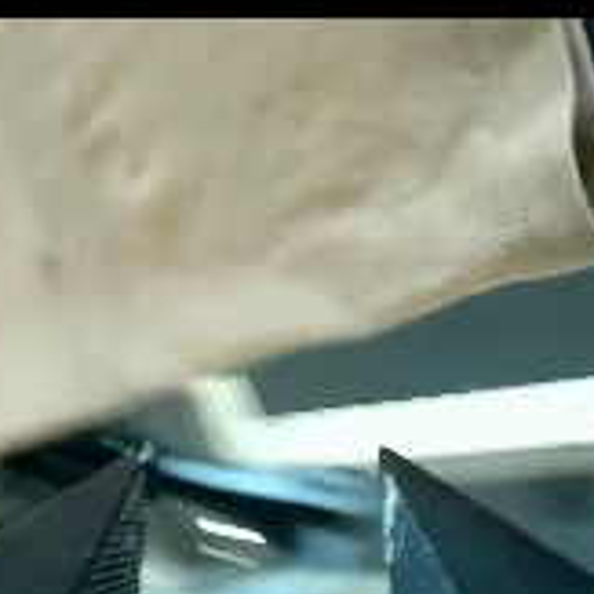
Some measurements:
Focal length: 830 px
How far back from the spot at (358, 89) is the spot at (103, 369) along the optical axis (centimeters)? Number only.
10
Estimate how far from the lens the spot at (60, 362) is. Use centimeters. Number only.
34
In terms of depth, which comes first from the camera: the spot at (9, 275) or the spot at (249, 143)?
spot at (249, 143)
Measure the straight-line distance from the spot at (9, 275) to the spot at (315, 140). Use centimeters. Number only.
17
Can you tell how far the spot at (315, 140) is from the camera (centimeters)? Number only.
24
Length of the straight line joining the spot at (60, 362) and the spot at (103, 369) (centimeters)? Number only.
3
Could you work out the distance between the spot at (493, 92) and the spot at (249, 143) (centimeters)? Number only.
8
